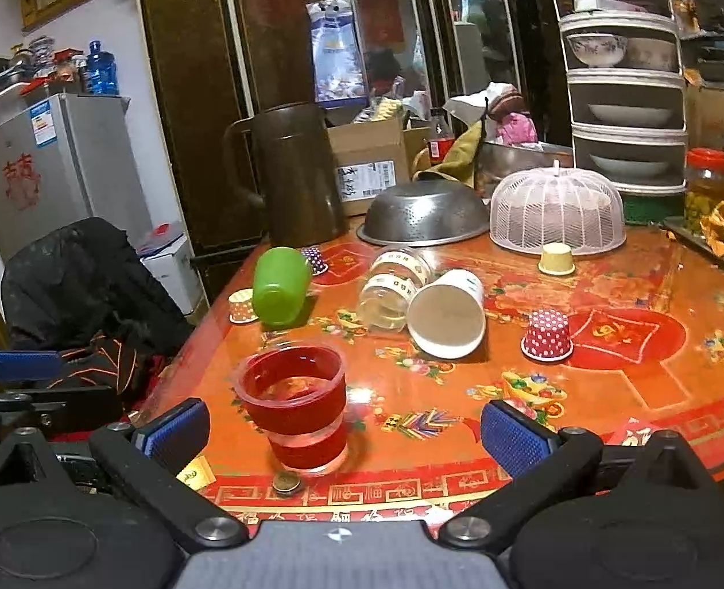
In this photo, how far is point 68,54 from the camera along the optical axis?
1302 mm

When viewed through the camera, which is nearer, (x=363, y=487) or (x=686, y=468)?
(x=686, y=468)

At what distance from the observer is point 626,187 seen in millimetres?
623

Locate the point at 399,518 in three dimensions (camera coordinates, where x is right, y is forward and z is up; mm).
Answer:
(25, 243, -140)

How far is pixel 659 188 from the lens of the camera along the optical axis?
0.60 m

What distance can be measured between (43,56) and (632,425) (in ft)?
7.21

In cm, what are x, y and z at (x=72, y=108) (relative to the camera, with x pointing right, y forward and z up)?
(-104.8, 119.1, 68.8)

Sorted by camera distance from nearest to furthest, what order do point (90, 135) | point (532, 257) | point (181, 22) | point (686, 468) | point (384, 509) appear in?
point (686, 468)
point (384, 509)
point (532, 257)
point (181, 22)
point (90, 135)

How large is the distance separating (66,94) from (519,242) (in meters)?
1.56

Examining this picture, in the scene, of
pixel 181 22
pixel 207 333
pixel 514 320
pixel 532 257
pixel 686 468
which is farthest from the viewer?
pixel 181 22

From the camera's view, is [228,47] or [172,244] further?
[172,244]

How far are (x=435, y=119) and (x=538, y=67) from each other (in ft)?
2.20

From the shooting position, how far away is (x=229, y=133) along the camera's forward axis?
0.72m

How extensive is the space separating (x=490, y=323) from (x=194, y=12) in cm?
134.7

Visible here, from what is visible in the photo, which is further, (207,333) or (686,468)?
(207,333)

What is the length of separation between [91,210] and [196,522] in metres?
1.61

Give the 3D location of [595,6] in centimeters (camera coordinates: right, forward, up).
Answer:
(38.5, 50.2, 46.9)

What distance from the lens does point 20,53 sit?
1.16 meters

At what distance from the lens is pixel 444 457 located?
0.28 m

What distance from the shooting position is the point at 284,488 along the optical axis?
0.896 ft

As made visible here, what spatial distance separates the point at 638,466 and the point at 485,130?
2.957 feet

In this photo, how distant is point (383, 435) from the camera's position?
0.32 meters

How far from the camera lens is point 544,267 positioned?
1.706 ft
